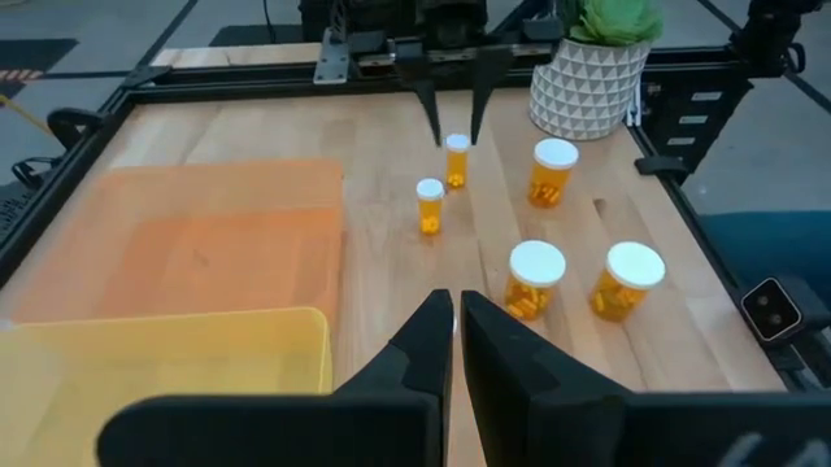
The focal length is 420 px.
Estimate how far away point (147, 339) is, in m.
0.332
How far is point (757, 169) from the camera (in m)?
1.746
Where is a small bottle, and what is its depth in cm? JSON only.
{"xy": [538, 260], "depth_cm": 34.6}
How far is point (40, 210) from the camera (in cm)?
46.9
